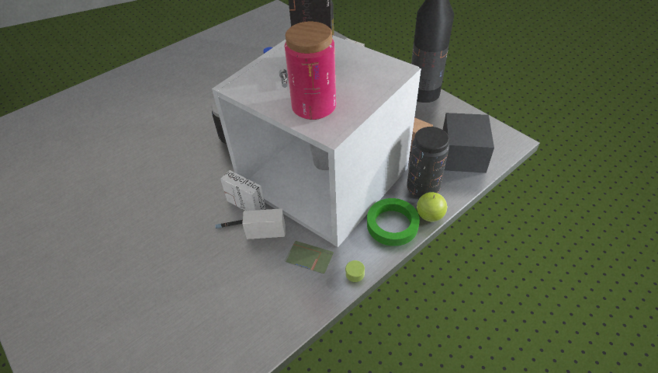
[request] From where this photo was taken, how far away is the cylinder at <354, 270> (centimetres)?
[reply] Approx. 87.7 centimeters.
[request] checking depth order, the spot at <430, 171> or the jar at <311, 69> nearer the camera?
[reply] The jar at <311, 69>.
[request] Which of the spot at <237, 199> and the spot at <455, 233> is at the greater distance from the camera?
[reply] The spot at <455, 233>.
[request] How much distance separates the camera from the box at <264, 224> (centimetres)?
[reply] Approx. 92.6 centimeters.
[request] Check whether the distance from the camera to the spot at <290, 116> is below 200 centimeters. (yes/no)
[reply] Yes.
[request] Of the two, the spot at <119, 130> and the spot at <649, 353>, which is closest to the camera?
[reply] The spot at <119, 130>.
[request] In this picture, how far from the camera is the spot at <23, 160> (centimetres)?
[reply] Approx. 114.7 centimeters.
[request] Now find how far the spot at <237, 199> is from the jar at <311, 69>. Answer in centimetres.
[reply] Approx. 39.5 centimeters.
